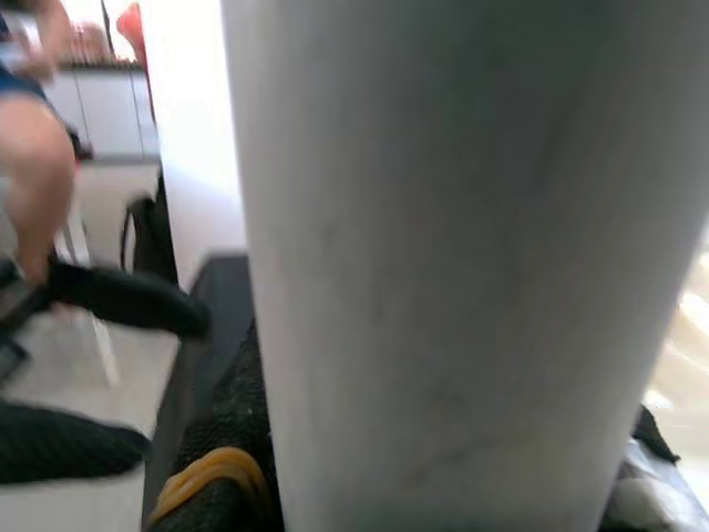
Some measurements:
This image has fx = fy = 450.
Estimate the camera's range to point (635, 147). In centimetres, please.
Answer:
roughly 4.1 centimetres
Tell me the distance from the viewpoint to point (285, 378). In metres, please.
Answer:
roughly 0.060 metres
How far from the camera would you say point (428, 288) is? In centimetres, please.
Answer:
roughly 4.6 centimetres
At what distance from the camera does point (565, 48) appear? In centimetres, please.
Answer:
roughly 3.8 centimetres
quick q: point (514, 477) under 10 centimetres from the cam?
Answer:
yep
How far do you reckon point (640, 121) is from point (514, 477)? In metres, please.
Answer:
roughly 0.043 metres
